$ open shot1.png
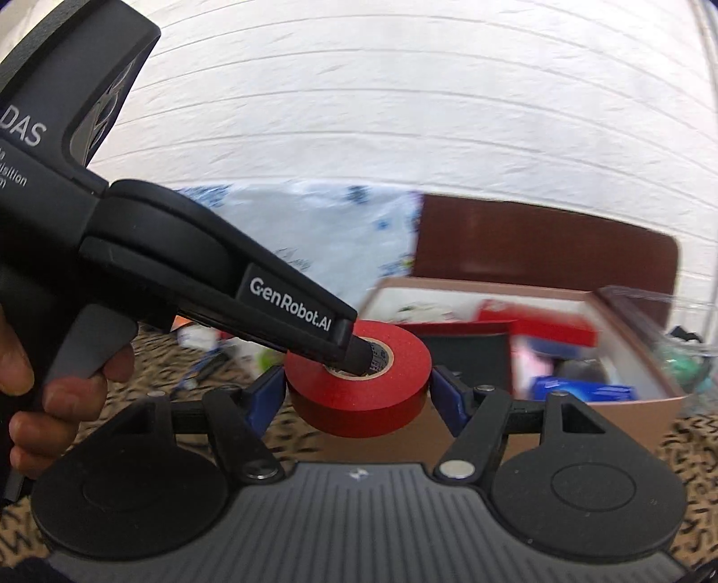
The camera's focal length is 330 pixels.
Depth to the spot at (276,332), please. 0.094 m
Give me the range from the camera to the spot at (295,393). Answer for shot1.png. 0.123 m
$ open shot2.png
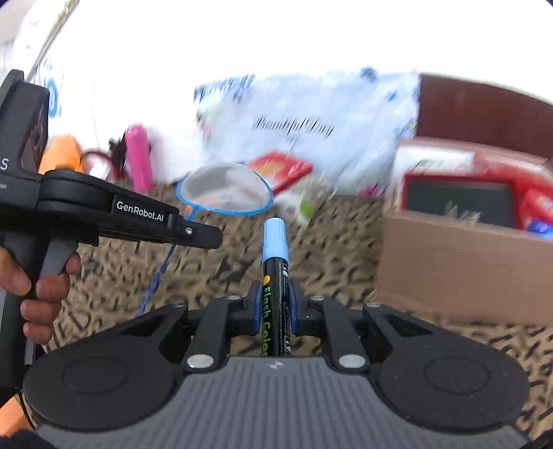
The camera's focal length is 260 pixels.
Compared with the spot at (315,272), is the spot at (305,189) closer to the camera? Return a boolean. false
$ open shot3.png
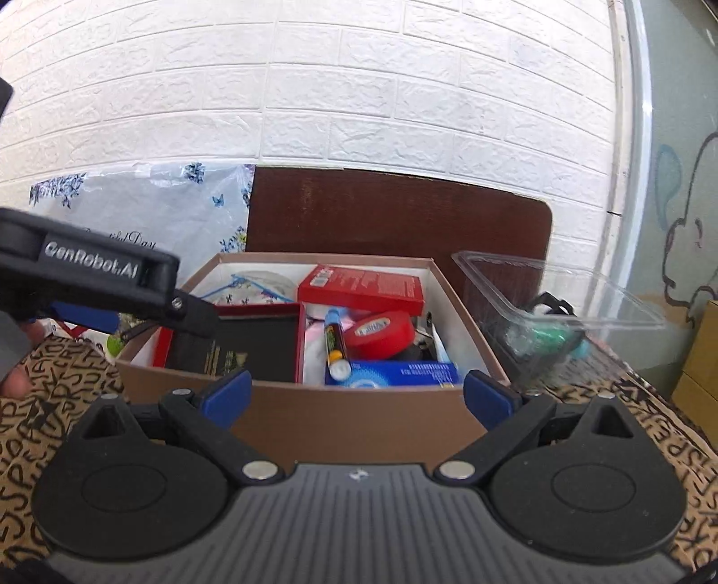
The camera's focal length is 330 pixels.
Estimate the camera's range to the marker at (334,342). 0.276 m
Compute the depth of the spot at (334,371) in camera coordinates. 0.240 m
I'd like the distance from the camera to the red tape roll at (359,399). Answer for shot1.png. 0.117 m
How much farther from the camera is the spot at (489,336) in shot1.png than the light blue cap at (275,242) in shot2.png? 0.116 m
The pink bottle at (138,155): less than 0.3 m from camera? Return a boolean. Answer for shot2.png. false
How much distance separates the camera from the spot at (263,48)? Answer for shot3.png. 0.393 m
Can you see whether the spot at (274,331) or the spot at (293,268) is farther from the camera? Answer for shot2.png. the spot at (293,268)
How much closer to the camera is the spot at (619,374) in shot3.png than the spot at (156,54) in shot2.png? 0.126 m
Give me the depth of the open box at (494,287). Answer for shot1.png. 0.425 m
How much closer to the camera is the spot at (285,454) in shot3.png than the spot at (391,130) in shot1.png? 0.235 m
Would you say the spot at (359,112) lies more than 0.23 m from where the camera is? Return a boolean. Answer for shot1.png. true
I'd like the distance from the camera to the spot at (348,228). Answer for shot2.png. 0.383 m
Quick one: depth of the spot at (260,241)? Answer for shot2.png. 0.379 m
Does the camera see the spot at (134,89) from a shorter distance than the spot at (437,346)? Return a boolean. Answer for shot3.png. false
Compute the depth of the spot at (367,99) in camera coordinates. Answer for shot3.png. 0.448 m
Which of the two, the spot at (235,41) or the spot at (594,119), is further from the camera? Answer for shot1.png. the spot at (235,41)
